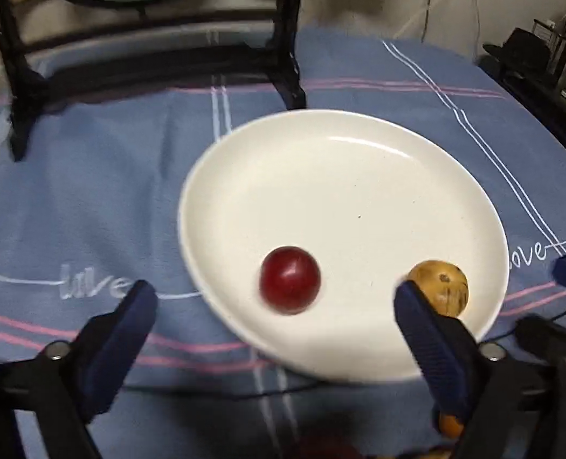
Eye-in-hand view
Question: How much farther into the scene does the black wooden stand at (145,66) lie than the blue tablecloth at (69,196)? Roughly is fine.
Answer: About 84mm.

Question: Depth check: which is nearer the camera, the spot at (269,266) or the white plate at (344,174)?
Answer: The spot at (269,266).

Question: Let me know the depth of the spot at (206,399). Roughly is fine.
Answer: About 173mm.

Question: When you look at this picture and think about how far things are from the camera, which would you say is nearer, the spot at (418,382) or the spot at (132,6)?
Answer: The spot at (418,382).

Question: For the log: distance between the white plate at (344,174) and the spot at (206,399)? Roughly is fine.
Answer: About 219mm.

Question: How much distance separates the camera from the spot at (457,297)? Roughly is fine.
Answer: About 188mm.

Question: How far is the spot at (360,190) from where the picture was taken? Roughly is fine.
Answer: About 287mm.

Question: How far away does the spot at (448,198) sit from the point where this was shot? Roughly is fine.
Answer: About 278mm.

